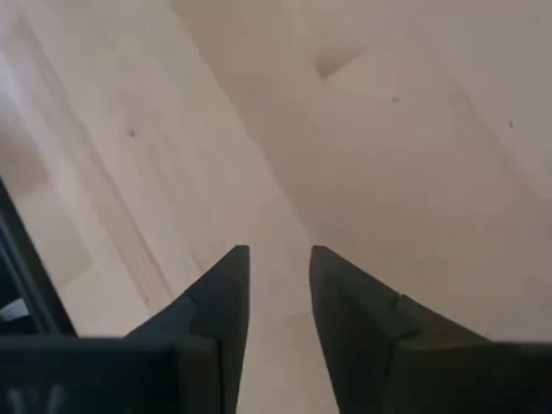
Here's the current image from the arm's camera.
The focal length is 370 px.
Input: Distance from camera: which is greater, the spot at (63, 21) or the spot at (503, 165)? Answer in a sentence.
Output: The spot at (63, 21) is the more distant one.
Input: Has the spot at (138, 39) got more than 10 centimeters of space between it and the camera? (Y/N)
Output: Y.
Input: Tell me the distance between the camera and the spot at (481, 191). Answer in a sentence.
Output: The spot at (481, 191) sits about 17.3 centimeters away.
